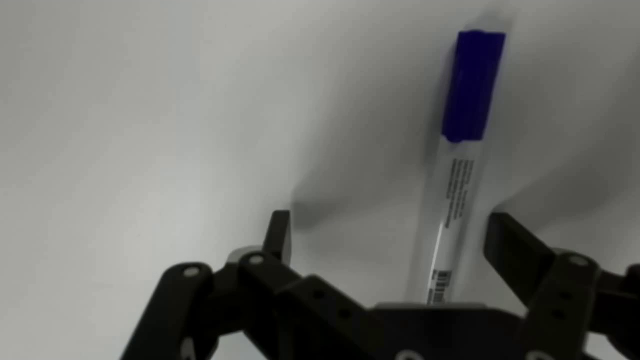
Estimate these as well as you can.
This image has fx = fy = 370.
* **the pen at (462, 170) distance from viewpoint:** 5.5 inches
* **Euclidean the pen at (462, 170)–the point at (608, 134):** 2.4 inches
* **the point at (440, 287) to the point at (181, 340) dist:** 4.4 inches
* **estimated depth of the point at (181, 340):** 3.3 inches
* **greater camera distance (the point at (231, 231), the point at (484, 315)):** the point at (231, 231)
* **distance from camera to the point at (567, 29):** 5.3 inches
* **the point at (567, 29) → the point at (442, 205) length:** 3.1 inches
